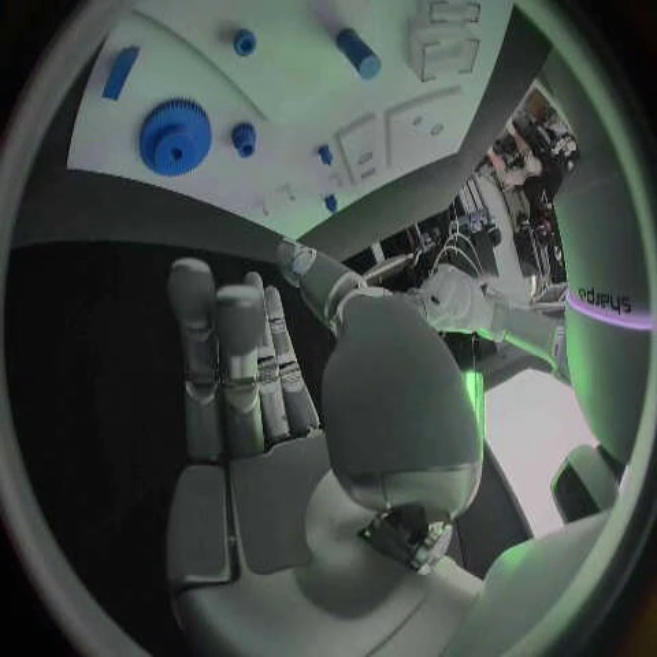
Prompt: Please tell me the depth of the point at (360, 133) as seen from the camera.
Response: The distance from the camera to the point at (360, 133) is 173 millimetres.

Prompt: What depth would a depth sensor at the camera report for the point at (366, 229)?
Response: The distance from the camera to the point at (366, 229) is 518 millimetres.

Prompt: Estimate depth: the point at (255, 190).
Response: The distance from the camera to the point at (255, 190) is 212 millimetres.

